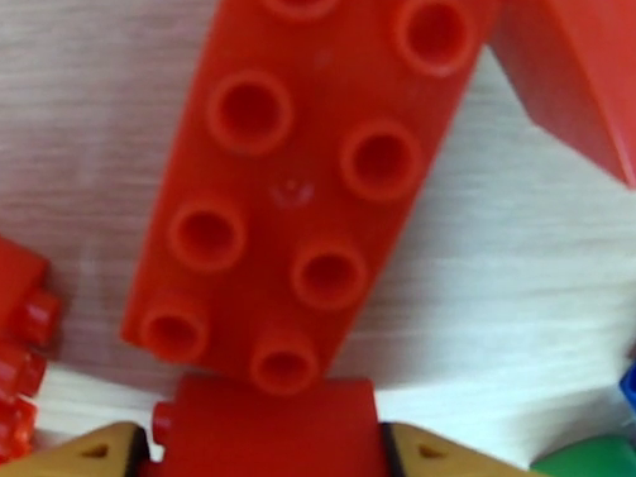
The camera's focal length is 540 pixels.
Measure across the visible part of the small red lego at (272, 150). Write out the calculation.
Actual span ≈ 2.9 cm
Opposite edges: (183, 117), (412, 202)
Span in the image = √((412 − 183)² + (202 − 117)²) = 244 px
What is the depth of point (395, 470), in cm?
7.3
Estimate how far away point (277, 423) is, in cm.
8.5
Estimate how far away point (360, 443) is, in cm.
8.1
